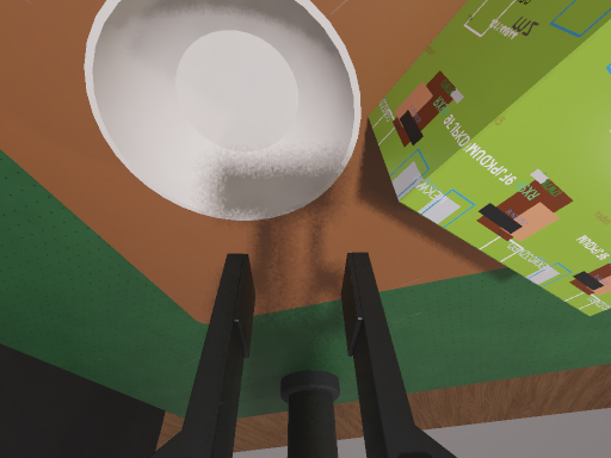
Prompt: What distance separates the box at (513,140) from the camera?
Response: 11.0 cm

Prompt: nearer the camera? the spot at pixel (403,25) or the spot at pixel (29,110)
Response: the spot at pixel (403,25)

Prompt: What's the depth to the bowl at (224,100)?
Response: 17.1 cm

